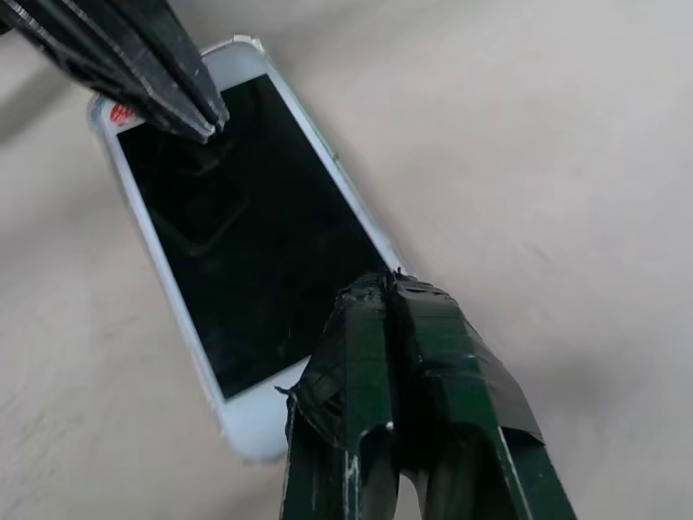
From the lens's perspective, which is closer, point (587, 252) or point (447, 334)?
point (447, 334)

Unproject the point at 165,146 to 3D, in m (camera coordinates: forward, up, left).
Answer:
(0.115, 0.031, 0.048)

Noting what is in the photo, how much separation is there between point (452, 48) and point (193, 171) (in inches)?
3.26

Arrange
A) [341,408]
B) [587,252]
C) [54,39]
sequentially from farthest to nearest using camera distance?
1. [587,252]
2. [54,39]
3. [341,408]

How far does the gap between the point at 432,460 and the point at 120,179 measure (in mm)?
103

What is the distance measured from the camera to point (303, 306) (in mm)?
102

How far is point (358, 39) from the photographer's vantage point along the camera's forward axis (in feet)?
0.413

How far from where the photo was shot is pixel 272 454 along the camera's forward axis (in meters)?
0.092

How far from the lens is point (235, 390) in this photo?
0.315 feet

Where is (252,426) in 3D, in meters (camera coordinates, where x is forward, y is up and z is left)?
(0.093, -0.037, 0.019)

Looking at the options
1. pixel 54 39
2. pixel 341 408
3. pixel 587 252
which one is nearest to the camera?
pixel 341 408

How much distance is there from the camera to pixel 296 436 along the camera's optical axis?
0.059m

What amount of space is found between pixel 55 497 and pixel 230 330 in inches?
2.02

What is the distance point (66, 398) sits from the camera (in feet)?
0.322

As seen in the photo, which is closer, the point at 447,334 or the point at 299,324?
the point at 447,334

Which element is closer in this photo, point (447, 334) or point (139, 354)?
point (447, 334)

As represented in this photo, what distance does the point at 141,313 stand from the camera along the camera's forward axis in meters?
0.104

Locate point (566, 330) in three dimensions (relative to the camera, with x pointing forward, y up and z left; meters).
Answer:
(0.099, -0.017, -0.053)

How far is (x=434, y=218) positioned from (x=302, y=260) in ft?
0.116

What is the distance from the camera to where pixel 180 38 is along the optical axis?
9.0 cm

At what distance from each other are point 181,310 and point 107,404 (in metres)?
0.027

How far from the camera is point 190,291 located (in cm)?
10.4

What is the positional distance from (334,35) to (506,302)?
0.299 ft
